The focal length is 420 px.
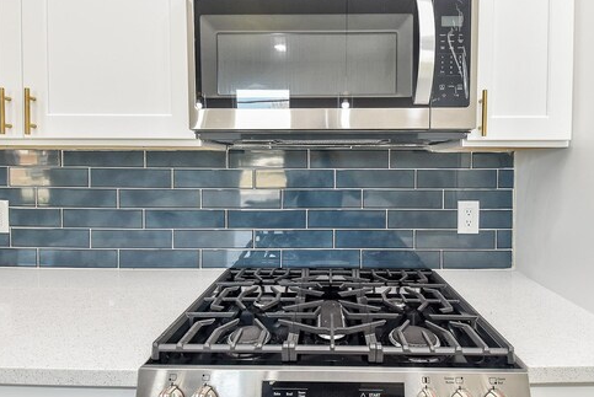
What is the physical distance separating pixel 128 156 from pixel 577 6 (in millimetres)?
1482

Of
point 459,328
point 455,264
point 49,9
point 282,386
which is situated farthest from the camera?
point 455,264

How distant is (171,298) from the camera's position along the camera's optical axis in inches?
49.8

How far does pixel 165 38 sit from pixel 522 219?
4.19 feet

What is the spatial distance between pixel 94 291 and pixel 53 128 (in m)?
0.49

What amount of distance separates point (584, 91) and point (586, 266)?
0.47 meters

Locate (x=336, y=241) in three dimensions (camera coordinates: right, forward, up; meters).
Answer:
(0.14, 1.52, -0.15)

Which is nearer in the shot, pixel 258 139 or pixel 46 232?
pixel 258 139

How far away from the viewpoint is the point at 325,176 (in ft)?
4.91

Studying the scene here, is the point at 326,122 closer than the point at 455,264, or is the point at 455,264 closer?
the point at 326,122

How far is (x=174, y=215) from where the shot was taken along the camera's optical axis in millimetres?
1551

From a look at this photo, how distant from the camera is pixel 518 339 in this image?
0.92m

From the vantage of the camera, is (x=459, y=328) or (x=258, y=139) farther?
(x=258, y=139)

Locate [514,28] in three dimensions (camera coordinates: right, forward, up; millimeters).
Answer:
(604, 1111, 471)

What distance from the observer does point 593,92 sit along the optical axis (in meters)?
1.04

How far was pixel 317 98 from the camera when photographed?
1.07 meters

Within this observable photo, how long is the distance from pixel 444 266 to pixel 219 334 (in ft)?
2.90

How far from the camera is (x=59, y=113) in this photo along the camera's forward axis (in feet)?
4.06

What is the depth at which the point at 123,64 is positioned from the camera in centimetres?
121

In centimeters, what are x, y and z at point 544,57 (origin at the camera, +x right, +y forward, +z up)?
(69, 111, 39)

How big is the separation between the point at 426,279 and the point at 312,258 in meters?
0.40

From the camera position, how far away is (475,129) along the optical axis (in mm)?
1116

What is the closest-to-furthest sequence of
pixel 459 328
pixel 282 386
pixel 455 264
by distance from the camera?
pixel 282 386 < pixel 459 328 < pixel 455 264
